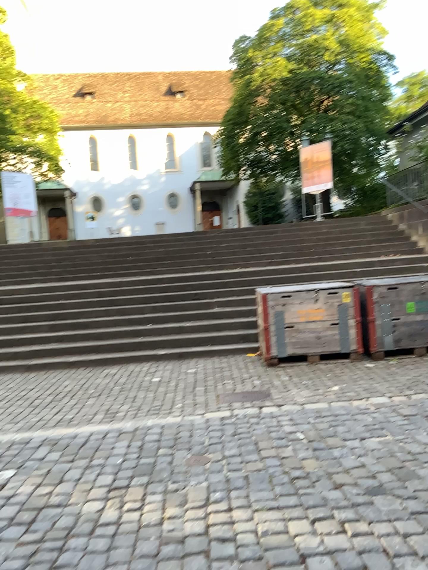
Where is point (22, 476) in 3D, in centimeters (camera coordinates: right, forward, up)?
(-135, 337, -141)

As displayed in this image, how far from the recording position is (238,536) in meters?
2.36

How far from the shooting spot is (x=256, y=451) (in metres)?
3.53

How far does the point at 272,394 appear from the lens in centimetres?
498

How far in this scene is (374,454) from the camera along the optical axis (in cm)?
327

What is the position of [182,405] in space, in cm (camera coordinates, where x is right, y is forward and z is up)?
(-31, 489, -131)

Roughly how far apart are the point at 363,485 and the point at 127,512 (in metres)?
1.40

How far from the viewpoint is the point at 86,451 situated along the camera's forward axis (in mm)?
3783

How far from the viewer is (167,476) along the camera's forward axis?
3.21 metres

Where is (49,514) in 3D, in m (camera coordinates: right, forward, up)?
(-0.97, 2.80, -1.39)

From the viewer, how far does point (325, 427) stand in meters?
3.88

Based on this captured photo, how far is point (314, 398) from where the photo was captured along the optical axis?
468cm

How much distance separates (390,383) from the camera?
4.87 metres

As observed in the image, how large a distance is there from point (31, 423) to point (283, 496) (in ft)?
9.26
